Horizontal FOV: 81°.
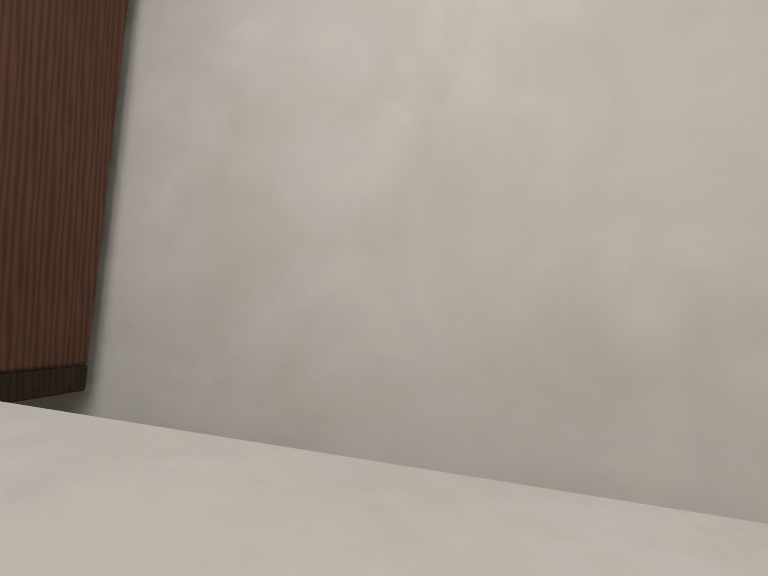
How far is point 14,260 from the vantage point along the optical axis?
102.6 cm

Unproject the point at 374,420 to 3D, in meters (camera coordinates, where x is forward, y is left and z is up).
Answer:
(1.079, 0.023, -0.316)

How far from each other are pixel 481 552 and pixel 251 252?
1026 millimetres

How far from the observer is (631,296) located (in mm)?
964

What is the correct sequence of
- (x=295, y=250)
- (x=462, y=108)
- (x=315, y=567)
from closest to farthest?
1. (x=315, y=567)
2. (x=462, y=108)
3. (x=295, y=250)

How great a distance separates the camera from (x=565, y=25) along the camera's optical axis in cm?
104.0

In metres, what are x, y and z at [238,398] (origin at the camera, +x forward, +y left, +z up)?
(1.170, 0.376, -0.286)

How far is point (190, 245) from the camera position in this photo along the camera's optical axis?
1.24 m

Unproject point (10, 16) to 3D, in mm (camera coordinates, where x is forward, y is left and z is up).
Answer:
(988, 815, 592)

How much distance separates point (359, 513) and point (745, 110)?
111.3 centimetres

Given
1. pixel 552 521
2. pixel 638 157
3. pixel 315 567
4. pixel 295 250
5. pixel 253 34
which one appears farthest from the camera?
pixel 253 34

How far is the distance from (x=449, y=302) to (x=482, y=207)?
23.4cm

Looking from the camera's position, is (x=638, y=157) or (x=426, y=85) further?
(x=426, y=85)

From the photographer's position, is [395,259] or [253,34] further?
[253,34]

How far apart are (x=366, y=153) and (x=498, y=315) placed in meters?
0.51

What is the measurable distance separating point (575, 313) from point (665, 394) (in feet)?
0.78

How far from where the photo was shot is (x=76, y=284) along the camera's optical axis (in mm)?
1180

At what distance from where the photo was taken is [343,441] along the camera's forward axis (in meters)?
1.09

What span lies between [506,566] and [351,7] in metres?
1.28

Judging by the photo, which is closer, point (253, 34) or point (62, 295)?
point (62, 295)

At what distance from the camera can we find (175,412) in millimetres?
1213

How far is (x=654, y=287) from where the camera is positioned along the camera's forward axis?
95.5 centimetres

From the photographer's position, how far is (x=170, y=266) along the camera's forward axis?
1.25 meters
